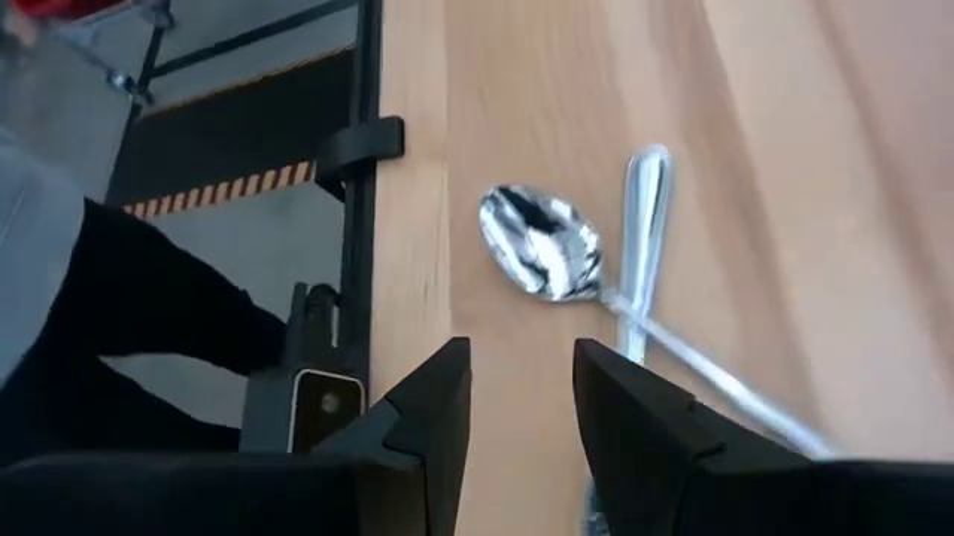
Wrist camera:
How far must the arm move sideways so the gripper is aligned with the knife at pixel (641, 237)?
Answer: right: 2.3 in
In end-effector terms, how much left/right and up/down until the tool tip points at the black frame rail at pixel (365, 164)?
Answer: left: 3.0 in, up: 0.6 in
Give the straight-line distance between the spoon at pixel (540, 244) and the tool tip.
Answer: 4.0 in
